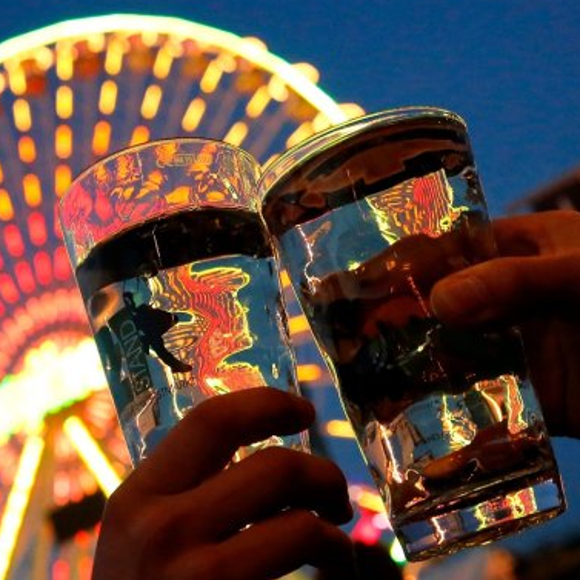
What depth does the camera see the drinking glass seen at [388, 330] at? 18.1 in
how far apart the point at [413, 493] and the drinking glass seen at [388, 330] 2.2 in
how far the point at [191, 283] from the point at [557, 343] 7.1 in
Looking at this photo, is the point at [557, 343] or the point at [190, 237] farther from where the picture was taken? the point at [557, 343]
I want to know how far the point at [191, 283] is from the camera. 18.4 in
What's the distance to the point at [413, 493] from the camera position? 18.0 in
